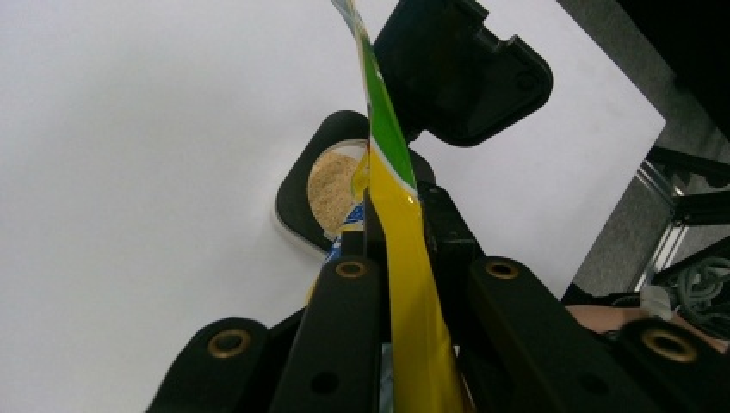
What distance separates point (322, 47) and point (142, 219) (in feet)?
0.59

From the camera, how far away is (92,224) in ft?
0.77

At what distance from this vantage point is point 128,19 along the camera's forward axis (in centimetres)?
25.2

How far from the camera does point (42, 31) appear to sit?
23.7cm

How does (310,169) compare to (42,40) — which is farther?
(42,40)

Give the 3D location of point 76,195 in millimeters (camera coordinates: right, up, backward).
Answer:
(-182, 7, -233)

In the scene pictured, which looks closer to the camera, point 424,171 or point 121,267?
point 424,171

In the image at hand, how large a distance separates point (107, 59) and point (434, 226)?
0.867 feet

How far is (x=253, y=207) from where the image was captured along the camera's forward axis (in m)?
0.26

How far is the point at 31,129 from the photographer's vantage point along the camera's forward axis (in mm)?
230

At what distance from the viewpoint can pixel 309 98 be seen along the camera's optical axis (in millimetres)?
281

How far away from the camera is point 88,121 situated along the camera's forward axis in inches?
9.41

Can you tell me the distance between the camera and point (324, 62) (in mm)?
287

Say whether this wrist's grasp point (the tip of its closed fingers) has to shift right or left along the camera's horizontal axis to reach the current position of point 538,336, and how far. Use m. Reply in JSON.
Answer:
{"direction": "right", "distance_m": 0.017}

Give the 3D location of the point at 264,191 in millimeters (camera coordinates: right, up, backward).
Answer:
(-72, 11, -266)

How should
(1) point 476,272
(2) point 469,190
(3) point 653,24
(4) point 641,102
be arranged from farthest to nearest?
1. (3) point 653,24
2. (4) point 641,102
3. (2) point 469,190
4. (1) point 476,272

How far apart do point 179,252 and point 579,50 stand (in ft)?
1.29

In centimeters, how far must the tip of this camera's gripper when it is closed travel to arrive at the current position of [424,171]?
10.4

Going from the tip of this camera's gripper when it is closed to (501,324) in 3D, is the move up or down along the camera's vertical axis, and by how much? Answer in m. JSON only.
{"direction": "down", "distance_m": 0.018}

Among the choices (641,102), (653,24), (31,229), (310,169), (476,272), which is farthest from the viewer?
(653,24)

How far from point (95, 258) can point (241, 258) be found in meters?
0.09

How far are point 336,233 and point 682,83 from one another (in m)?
1.62

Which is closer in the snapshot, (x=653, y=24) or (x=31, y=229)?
(x=31, y=229)

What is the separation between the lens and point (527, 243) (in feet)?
1.06

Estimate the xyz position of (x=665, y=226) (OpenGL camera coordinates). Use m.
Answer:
(1.052, -0.069, -1.298)

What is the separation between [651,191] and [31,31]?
1601mm

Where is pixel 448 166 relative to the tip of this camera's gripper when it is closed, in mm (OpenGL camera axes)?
(59, 36, -197)
